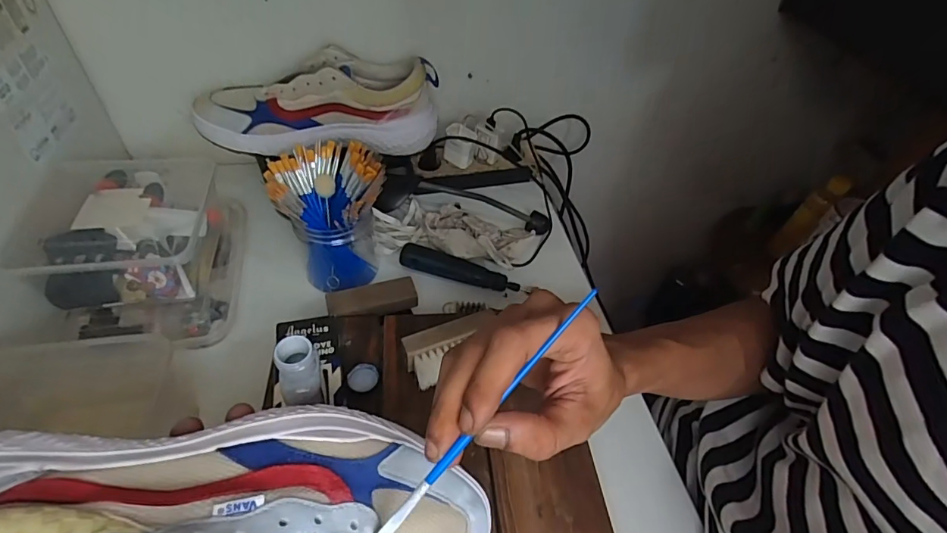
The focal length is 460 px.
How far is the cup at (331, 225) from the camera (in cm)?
52.3
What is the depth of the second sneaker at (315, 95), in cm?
59.2
